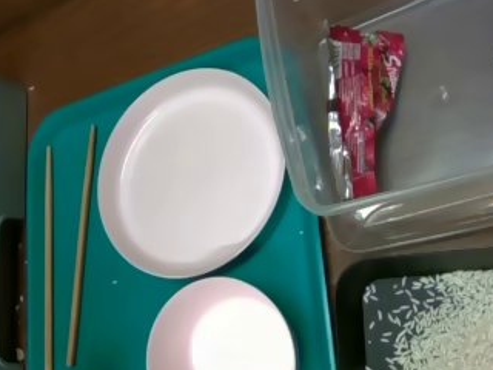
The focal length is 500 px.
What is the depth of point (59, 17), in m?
0.578
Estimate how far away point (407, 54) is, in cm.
37.8
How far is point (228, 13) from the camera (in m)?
0.469
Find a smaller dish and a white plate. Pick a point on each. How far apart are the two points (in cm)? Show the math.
Smaller dish: pixel (219, 352), depth ≈ 39.7 cm
White plate: pixel (191, 159), depth ≈ 44.8 cm
Gap in the image plane ≈ 16.4 cm
Depth gap = 44.8 − 39.7 = 5.1 cm
Distance = √(gap in the image plane² + depth gap²) = √(16.4² + 5.1²) = 17.2 cm
